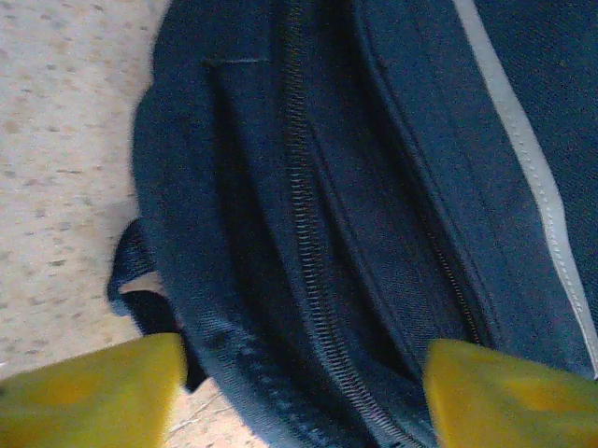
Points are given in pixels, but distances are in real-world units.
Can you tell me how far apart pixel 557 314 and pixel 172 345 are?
17.8 cm

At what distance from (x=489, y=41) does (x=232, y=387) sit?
0.185 meters

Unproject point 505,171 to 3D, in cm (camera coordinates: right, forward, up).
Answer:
(9.5, 16.6, 2.4)

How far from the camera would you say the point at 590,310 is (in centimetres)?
17.8

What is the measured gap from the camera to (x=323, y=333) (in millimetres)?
130

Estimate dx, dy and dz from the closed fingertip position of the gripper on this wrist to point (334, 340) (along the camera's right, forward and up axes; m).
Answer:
(0.011, 0.037, -0.008)

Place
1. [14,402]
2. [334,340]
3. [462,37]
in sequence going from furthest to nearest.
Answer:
[462,37], [334,340], [14,402]

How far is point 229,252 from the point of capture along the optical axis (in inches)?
5.46

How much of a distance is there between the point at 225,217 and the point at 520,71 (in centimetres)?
15.2

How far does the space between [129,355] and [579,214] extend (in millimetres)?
201

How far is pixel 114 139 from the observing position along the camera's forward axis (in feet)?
0.487

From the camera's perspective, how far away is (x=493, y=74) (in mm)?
166

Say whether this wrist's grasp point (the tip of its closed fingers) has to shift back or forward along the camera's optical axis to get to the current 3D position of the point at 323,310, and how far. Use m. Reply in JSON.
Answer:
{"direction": "forward", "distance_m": 0.037}

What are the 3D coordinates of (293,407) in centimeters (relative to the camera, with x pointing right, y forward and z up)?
(-0.2, 13.6, -6.9)

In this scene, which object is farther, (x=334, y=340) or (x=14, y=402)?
(x=334, y=340)

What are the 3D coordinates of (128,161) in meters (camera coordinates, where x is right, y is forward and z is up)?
(-0.071, 0.150, 0.026)

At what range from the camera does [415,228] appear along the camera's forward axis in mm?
153

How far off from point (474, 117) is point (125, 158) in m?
0.152

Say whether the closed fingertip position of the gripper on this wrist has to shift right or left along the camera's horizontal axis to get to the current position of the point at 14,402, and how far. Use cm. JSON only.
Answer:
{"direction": "left", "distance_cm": 4.9}

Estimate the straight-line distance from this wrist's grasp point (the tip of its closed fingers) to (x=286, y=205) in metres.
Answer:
0.057

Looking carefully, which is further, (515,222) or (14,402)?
(515,222)

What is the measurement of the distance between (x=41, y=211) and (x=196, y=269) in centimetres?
6.5

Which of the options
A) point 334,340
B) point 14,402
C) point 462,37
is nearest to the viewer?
point 14,402

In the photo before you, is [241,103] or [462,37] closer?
[241,103]

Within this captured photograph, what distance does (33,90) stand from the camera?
0.137 meters

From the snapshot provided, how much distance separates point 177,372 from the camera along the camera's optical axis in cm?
9.5

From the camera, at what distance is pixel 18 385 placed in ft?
0.214
